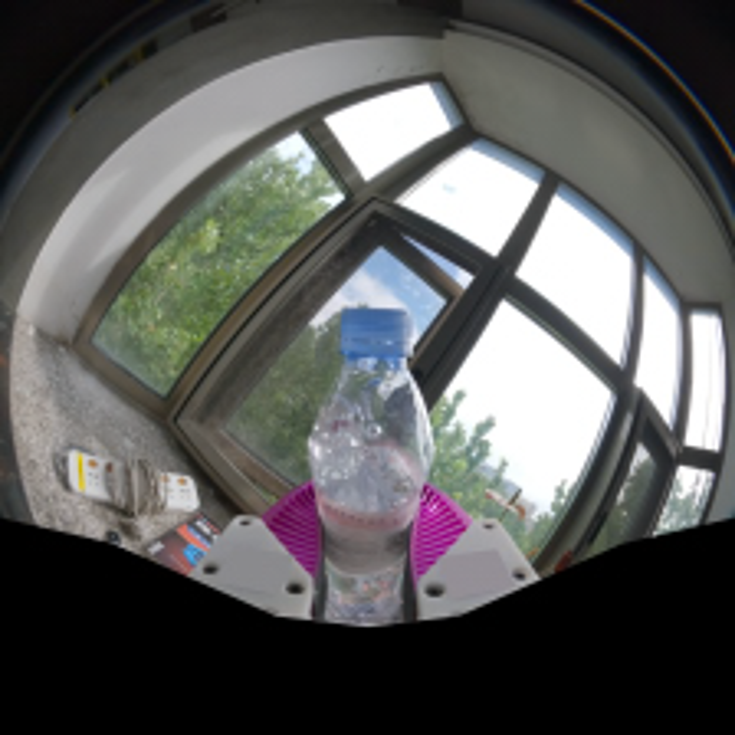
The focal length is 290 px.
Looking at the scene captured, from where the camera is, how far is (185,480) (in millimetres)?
473

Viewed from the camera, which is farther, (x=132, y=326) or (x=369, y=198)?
(x=369, y=198)

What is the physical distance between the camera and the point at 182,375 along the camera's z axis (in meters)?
0.830

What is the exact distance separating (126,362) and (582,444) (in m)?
1.569

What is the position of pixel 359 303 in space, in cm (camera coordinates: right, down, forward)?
(-2.8, -20.3, 91.1)

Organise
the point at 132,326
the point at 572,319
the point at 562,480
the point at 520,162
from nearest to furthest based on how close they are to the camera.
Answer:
the point at 132,326 < the point at 562,480 < the point at 572,319 < the point at 520,162

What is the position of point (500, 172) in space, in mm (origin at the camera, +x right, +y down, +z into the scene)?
(730, -1071, 1178)

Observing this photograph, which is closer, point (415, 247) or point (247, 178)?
point (247, 178)

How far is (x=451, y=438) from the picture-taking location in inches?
31.26

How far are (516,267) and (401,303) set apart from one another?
1.635ft

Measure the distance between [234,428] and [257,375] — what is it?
0.182 meters

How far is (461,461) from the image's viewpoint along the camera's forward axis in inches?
30.51

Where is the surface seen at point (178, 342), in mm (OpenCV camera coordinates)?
(-627, -78, 799)

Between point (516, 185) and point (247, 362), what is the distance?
1.544 m

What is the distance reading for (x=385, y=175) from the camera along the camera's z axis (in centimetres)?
106.5

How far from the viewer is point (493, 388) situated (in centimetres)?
82.8

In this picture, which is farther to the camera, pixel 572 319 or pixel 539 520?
pixel 572 319

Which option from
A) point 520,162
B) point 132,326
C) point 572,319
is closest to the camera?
point 132,326

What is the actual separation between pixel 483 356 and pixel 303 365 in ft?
1.848

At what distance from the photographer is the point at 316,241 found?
0.903 metres

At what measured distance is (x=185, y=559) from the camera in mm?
342

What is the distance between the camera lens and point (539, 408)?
805mm

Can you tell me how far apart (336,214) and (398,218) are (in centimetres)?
24.4
